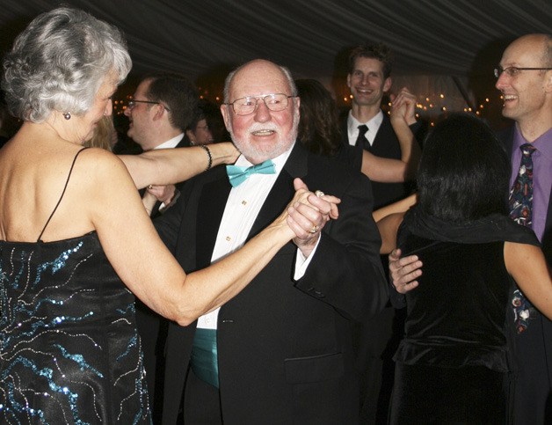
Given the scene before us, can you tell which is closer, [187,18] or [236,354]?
[236,354]

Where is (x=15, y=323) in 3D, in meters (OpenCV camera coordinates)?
(-0.69, 0.30, 2.01)

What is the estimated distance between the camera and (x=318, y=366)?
2.37 meters

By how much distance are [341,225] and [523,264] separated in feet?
1.99

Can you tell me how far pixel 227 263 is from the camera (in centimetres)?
202

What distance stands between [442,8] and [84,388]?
14.6 feet

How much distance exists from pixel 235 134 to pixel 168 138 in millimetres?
1339

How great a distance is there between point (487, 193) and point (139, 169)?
118cm

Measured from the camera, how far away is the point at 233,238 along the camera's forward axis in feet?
8.38

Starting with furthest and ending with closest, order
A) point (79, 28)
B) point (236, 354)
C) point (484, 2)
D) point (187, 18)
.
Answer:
1. point (187, 18)
2. point (484, 2)
3. point (236, 354)
4. point (79, 28)

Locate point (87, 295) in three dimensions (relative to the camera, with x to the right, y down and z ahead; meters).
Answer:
(-0.50, 0.22, 1.98)

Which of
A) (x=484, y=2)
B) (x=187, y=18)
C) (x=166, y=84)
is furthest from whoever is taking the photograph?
(x=187, y=18)

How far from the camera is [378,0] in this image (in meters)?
5.66

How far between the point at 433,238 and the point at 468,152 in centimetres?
30

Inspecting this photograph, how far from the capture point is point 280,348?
7.80ft

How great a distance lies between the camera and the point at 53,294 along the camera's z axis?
1.96 metres

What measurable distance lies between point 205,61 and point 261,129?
5.78 meters

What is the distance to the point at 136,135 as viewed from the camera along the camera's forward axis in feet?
13.5

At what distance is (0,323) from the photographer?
2.08m

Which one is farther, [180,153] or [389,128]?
[389,128]

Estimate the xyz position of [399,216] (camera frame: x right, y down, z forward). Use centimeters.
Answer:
(47, 1, 284)

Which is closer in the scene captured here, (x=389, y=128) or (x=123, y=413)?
(x=123, y=413)

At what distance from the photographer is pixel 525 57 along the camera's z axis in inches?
128
